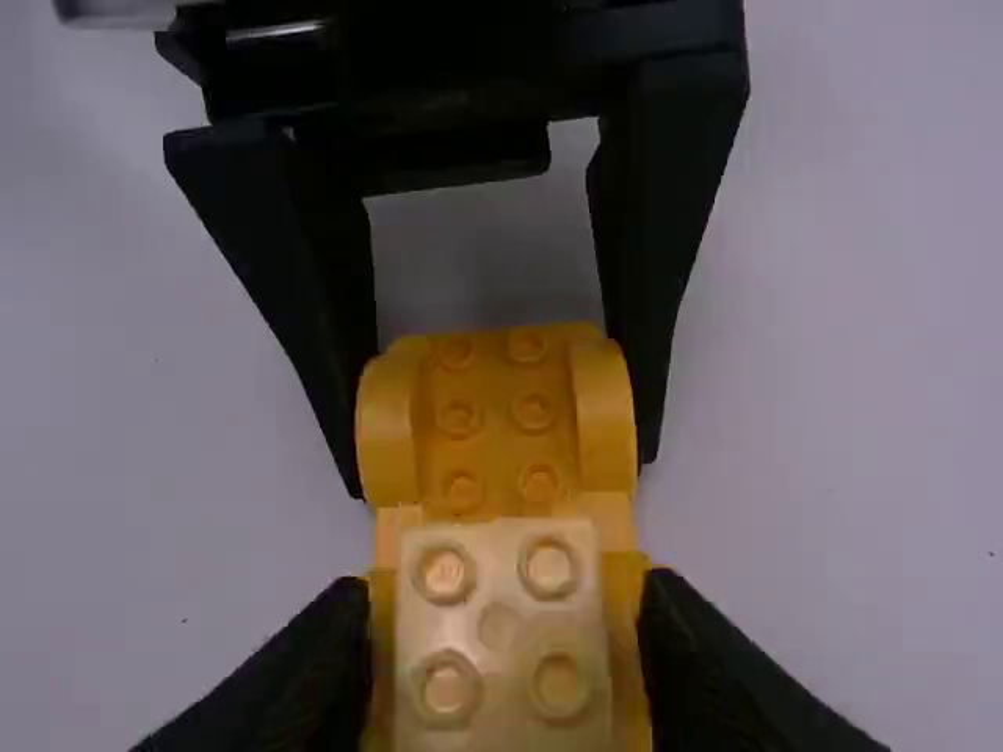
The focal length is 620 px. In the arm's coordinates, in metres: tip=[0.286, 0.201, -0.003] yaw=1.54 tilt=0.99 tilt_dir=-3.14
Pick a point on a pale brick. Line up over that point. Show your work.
Pale brick: at (499, 629)
Spot straight below the gripper: (508, 610)
Gap right in the picture: about -0.002 m
Gap up in the picture: about -0.002 m
Picture right, in the arm's axes = (cos(yaw), sin(yaw)) = (cos(1.54), sin(1.54)) = (0.031, 1.000)
Picture up, in the arm's axes = (-sin(yaw), cos(yaw)) = (-1.000, 0.031)
Move = gap right * picture right + gap up * picture up = -0.002 * (0.031, 1.000) + (-0.002) * (-1.000, 0.031) = (0.002, -0.002) m
New position = tip + move = (0.286, 0.201) + (0.002, -0.002) = (0.288, 0.199) m
Distance to move = sqrt(0.002^2 + (-0.002)^2) = 0.003 m
Lined up before the move (within 0.02 m)? 0.003 < 0.02, so yes
